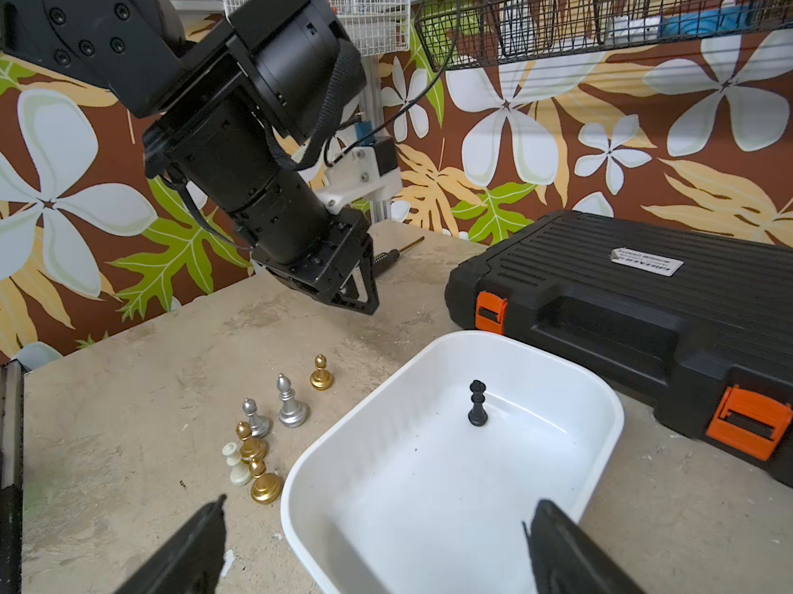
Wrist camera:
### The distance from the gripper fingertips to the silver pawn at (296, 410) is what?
Roughly 29.9 centimetres.

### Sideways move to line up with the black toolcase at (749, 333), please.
Right: 30.4 centimetres.

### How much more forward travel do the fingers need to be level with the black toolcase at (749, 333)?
Roughly 20.0 centimetres.

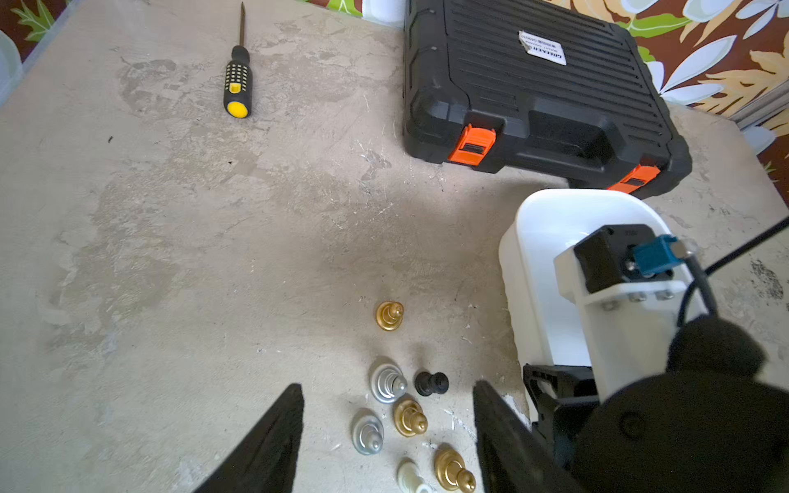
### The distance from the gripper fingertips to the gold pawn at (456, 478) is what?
Roughly 15.8 centimetres.

